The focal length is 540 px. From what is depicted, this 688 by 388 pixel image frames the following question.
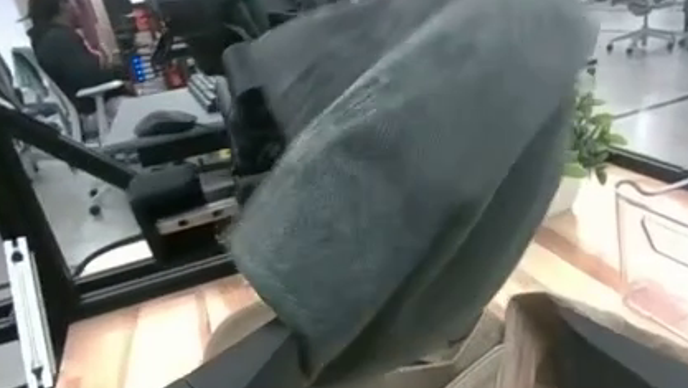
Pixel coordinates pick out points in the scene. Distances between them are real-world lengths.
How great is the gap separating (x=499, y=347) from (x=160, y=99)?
1.264m

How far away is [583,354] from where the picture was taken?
8.6 centimetres

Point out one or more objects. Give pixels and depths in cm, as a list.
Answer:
- hat (409, 185): 10.7 cm

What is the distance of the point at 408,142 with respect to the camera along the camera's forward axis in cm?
10.7

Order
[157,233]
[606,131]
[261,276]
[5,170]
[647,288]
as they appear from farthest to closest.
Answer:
[606,131] > [5,170] > [647,288] > [157,233] > [261,276]

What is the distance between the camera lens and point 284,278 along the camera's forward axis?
0.104 m

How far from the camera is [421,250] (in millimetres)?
108

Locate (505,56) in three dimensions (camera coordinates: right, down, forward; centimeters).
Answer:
(3.3, -2.8, 10.9)

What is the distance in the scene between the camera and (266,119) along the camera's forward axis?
1.034ft

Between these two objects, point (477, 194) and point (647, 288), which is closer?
point (477, 194)

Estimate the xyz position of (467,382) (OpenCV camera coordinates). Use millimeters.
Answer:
(78, 119, 326)

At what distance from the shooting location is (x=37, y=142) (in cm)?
52.9

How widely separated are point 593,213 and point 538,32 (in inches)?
22.40

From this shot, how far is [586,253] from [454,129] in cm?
49.7

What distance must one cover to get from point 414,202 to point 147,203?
0.244 m

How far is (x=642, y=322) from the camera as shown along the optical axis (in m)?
0.425

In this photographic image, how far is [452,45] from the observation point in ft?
0.360

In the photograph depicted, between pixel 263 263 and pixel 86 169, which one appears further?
pixel 86 169
